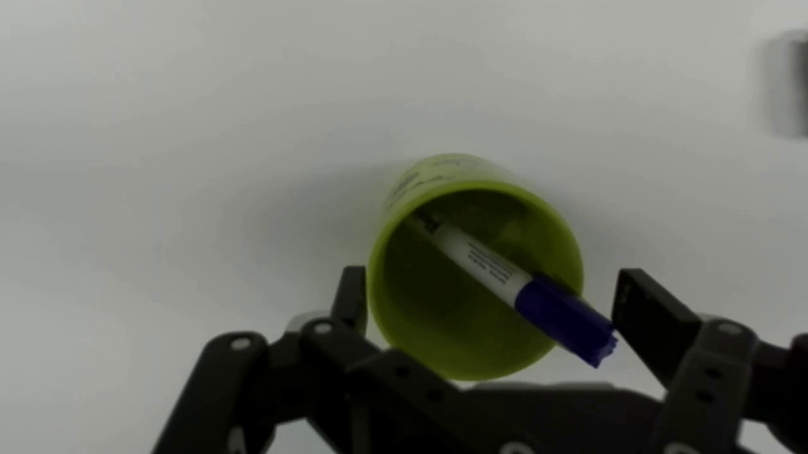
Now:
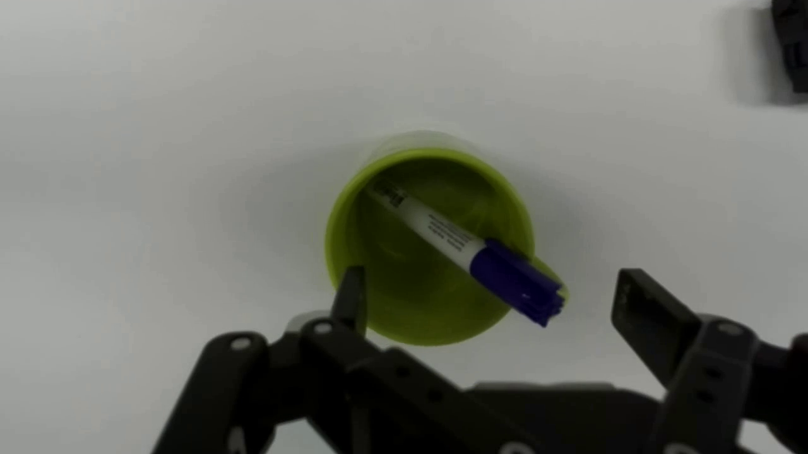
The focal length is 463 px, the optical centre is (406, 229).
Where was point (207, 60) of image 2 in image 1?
[236, 75]
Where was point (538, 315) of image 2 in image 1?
[592, 357]
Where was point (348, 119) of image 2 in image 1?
[379, 139]
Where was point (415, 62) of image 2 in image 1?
[450, 84]
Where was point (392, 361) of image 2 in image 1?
on the gripper
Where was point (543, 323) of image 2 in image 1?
[596, 364]
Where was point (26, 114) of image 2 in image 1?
[45, 125]
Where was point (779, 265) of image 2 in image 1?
out of view
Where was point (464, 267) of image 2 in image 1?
[509, 302]
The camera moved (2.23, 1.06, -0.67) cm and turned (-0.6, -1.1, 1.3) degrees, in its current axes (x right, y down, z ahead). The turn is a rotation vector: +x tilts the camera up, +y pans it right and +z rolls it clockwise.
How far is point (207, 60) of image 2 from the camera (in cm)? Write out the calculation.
In image 1: (236, 75)
Lens distortion: small
With the camera's turn undone = (236, 75) rotated by (0.6, 1.1, -1.3) degrees = (242, 74)
Disparity in x = 242 − 207 = 35 px
Pixels from centre = 242 − 406 = -164 px
Depth = (focal length × move right − pixels from centre × move ahead) ÷ disparity = (463 × 2.23 − (-164) × (-0.67)) ÷ 35 = (1032.49 − 109.88) ÷ 35 = 922.61 ÷ 35 = 26.4 cm
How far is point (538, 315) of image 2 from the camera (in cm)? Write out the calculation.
In image 1: (592, 357)
Lens distortion: small
With the camera's turn undone = (592, 357) rotated by (0.6, 1.1, -1.3) degrees = (605, 348)
Disparity in x = 605 − 538 = 67 px
Pixels from centre = 605 − 406 = 199 px
Depth = (focal length × move right − pixels from centre × move ahead) ÷ disparity = (463 × 2.23 − 199 × (-0.67)) ÷ 67 = (1032.49 − (-133.33)) ÷ 67 = 1165.82 ÷ 67 = 17.4 cm
